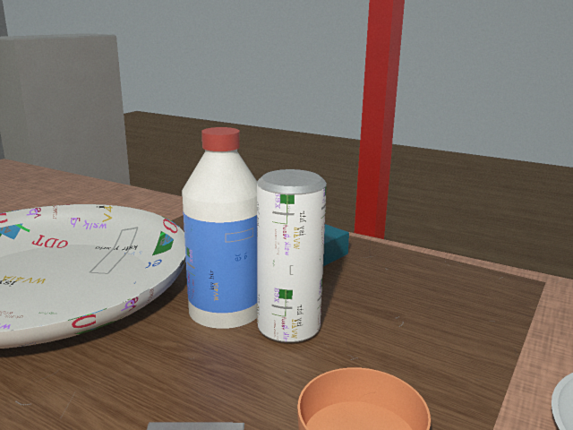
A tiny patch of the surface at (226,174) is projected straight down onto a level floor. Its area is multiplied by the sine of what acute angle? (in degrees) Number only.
32
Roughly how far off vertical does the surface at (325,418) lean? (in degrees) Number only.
90
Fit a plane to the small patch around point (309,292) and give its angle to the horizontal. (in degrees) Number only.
90
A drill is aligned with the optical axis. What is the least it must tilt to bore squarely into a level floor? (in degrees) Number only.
69
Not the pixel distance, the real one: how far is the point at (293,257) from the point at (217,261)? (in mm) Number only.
68
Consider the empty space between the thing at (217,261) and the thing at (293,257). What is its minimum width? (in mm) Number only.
6
